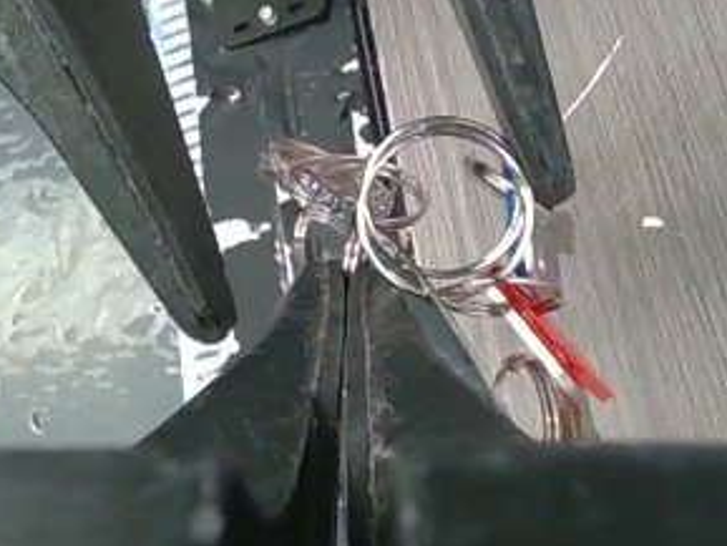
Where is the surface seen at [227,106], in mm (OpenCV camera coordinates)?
(-77, -95, 557)

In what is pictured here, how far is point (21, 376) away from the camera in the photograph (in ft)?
1.863

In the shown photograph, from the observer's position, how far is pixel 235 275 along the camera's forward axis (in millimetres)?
530

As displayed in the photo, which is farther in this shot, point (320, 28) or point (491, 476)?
point (320, 28)

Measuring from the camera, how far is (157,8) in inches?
23.48

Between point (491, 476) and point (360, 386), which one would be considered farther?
point (360, 386)

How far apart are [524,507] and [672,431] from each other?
0.425 m

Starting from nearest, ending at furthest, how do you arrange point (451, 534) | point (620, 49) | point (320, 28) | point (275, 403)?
point (451, 534)
point (275, 403)
point (620, 49)
point (320, 28)

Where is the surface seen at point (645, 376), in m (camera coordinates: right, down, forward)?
(0.124, 0.045, 0.444)

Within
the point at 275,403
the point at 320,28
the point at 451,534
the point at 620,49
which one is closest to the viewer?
the point at 451,534

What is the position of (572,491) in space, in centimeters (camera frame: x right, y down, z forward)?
(0.7, 0.7, 3.5)

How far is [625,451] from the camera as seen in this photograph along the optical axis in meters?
0.035

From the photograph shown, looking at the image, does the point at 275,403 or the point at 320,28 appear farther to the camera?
the point at 320,28

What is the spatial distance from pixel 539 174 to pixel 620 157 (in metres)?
0.350

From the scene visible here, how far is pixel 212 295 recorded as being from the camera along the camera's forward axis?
0.142 m

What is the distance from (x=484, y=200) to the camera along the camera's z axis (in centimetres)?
49.0

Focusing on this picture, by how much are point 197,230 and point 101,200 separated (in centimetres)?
1.6

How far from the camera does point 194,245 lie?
0.142m

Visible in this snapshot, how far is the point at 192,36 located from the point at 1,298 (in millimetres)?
192

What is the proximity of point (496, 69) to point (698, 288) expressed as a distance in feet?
1.121

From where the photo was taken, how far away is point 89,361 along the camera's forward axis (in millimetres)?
553

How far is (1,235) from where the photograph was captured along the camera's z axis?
0.598m

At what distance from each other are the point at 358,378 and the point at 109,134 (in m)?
0.054
